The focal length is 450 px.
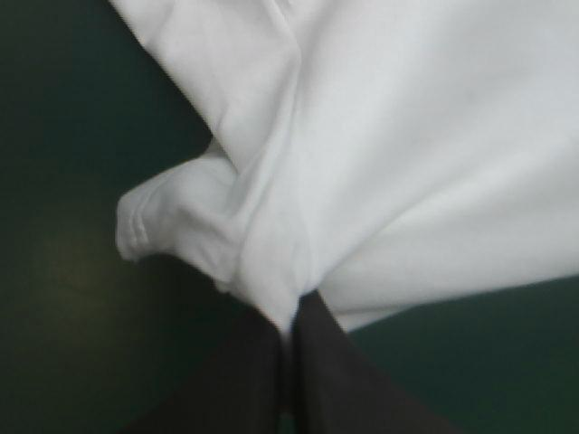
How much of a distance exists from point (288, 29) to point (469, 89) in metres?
0.072

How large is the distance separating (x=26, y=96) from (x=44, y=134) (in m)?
0.018

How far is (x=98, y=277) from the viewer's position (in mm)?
205

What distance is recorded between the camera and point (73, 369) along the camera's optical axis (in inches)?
8.12

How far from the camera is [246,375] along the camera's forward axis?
7.4cm

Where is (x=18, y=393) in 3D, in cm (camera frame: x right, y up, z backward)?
(-12.2, -9.1, -20.5)

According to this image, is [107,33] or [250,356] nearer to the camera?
[250,356]

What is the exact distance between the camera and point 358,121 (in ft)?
0.526

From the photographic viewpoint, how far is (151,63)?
0.200 meters

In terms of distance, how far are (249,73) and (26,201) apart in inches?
4.64

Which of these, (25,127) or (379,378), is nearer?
(379,378)

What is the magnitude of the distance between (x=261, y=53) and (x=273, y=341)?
11.7 cm

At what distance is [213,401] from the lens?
6.6 centimetres

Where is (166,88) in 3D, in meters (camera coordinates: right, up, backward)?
(-0.054, 0.048, -0.201)

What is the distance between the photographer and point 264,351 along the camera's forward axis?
0.268 feet

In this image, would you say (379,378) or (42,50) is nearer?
(379,378)

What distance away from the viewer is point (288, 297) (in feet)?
0.340

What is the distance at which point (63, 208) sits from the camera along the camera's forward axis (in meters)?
0.203

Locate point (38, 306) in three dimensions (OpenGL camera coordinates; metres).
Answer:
(-0.112, -0.051, -0.205)

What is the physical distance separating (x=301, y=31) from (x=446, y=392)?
0.171m

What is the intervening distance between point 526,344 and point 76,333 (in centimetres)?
20.6
